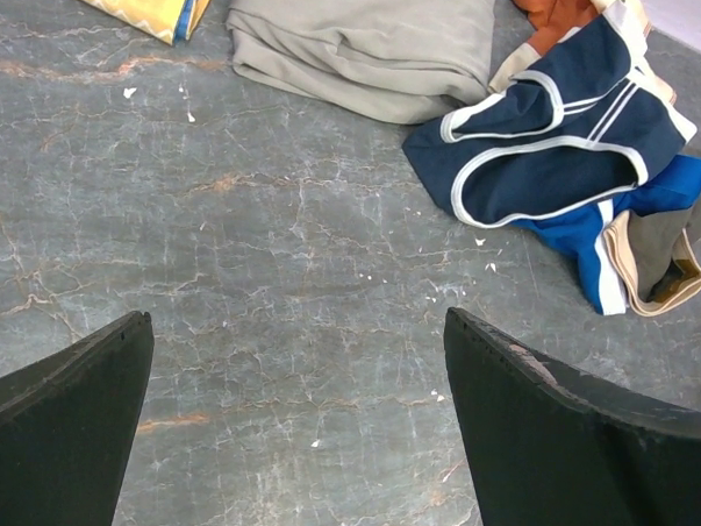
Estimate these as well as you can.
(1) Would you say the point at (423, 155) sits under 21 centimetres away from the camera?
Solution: no
